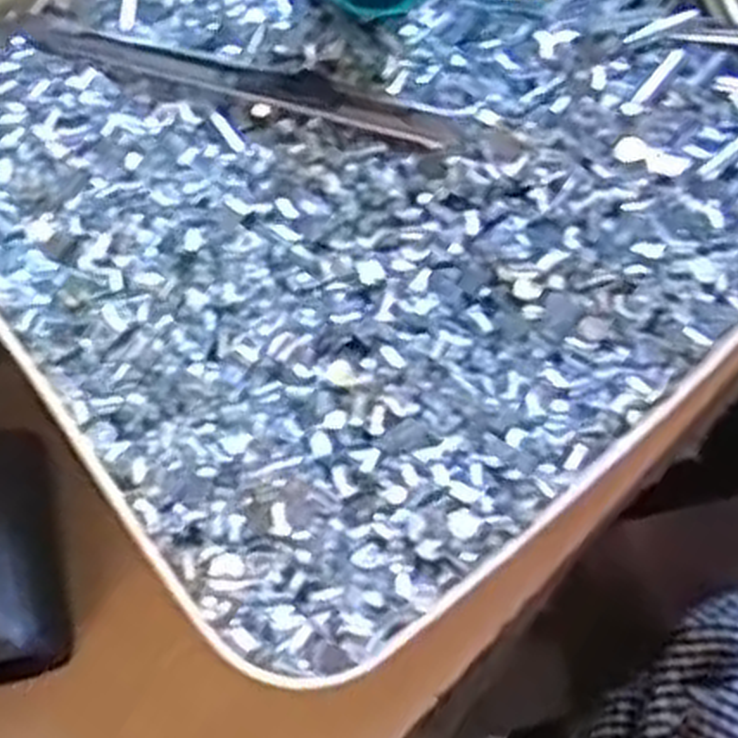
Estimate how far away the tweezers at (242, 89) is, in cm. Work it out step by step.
Opposite edges: (23, 25), (521, 149)
Real span across the line of sight ~ 14.8 cm
Span in pixels = sqrt((521 - 23)**2 + (149 - 25)**2) = 513 px
Focal length ~ 1130 px
Distance = focal length * real span / span in pixels = 1130 * 14.8 / 513 = 32.6 cm
